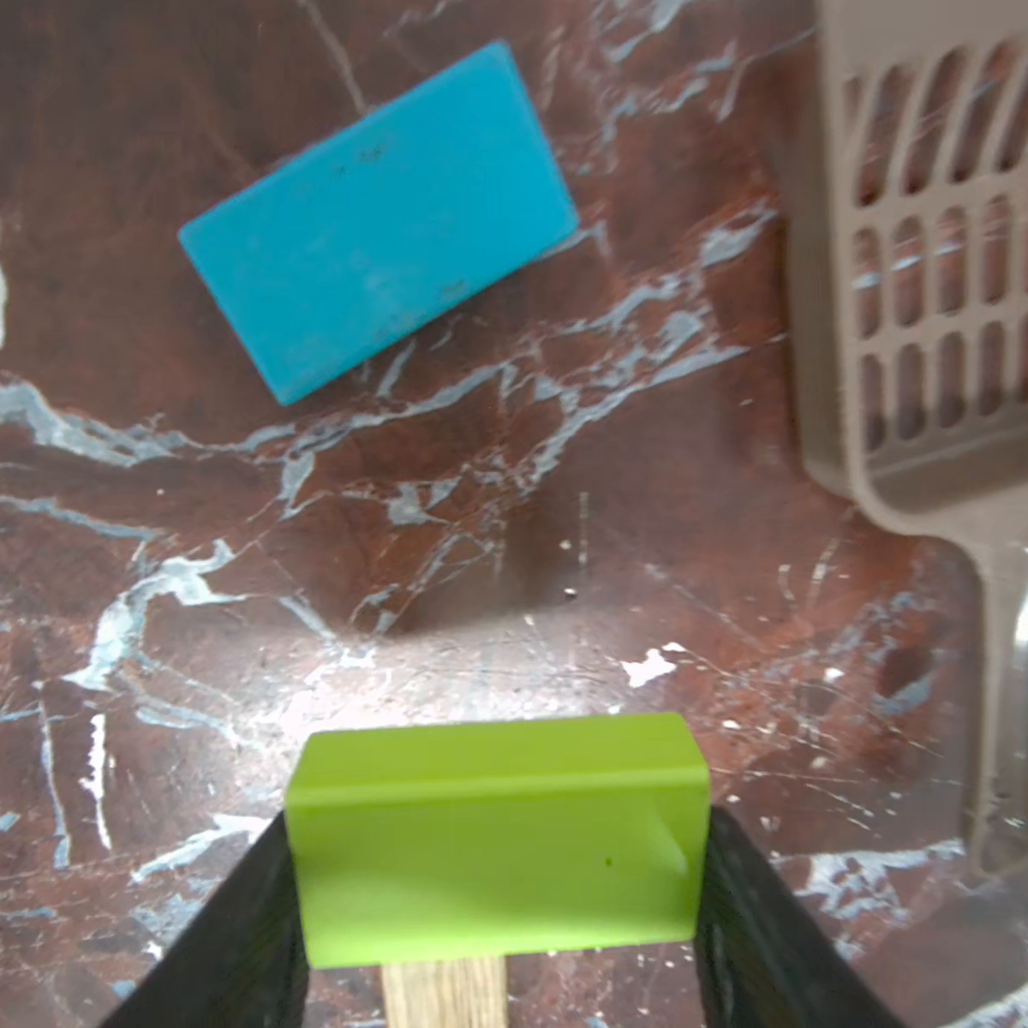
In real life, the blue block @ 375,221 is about six centimetres long.
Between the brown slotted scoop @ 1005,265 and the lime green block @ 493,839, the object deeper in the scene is the brown slotted scoop.
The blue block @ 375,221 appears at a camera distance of ten centimetres.
